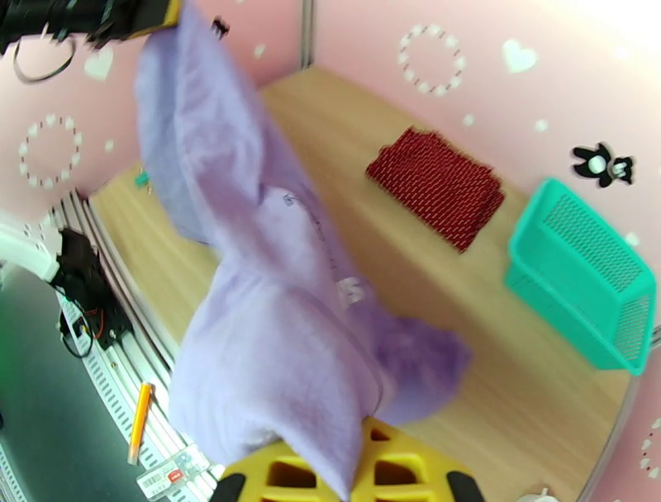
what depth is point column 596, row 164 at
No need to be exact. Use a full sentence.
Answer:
The z-distance from the camera to point column 596, row 164 is 50 cm.
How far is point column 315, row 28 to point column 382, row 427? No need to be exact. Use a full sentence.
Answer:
Measured in 3D, the distance from point column 315, row 28 to point column 382, row 427 is 99 cm.
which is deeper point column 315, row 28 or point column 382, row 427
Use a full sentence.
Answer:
Between point column 315, row 28 and point column 382, row 427, the one lying at greater depth is point column 315, row 28.
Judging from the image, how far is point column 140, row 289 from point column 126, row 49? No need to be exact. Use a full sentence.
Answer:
Measured in 3D, the distance from point column 140, row 289 to point column 126, row 49 is 49 cm.
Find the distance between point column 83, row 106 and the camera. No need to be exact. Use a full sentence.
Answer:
Point column 83, row 106 is at a depth of 50 cm.
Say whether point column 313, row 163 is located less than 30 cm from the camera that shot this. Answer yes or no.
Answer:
no
